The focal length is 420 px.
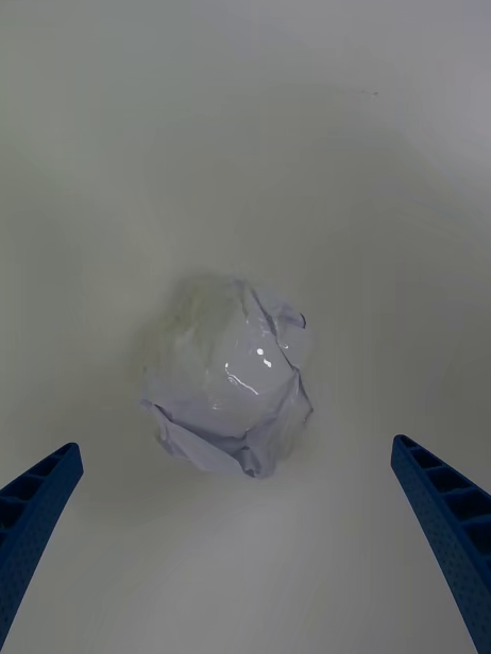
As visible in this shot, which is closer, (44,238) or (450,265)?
(44,238)

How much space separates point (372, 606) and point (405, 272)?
17.5 cm

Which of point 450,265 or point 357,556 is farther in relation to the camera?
point 450,265

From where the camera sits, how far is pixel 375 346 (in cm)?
22.3

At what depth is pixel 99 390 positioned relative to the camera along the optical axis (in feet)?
0.65

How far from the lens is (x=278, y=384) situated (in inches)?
5.73

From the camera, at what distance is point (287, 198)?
0.23 m

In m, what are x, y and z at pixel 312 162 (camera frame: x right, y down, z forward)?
(0.037, -0.090, 0.230)

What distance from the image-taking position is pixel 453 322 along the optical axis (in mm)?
233

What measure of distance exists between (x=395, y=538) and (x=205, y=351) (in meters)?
0.15

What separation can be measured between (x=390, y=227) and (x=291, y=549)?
0.18 meters

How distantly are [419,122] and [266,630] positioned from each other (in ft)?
0.93

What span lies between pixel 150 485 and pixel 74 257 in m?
0.12

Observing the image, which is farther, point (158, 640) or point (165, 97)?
point (165, 97)

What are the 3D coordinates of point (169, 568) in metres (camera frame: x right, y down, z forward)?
(-0.036, 0.113, 0.192)

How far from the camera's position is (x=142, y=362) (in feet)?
0.66

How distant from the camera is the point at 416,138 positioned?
0.24 metres

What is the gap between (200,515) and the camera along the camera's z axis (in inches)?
7.78

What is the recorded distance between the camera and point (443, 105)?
0.25 m

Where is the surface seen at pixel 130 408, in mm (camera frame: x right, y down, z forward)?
(-55, 39, 198)

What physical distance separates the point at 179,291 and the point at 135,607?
150 mm
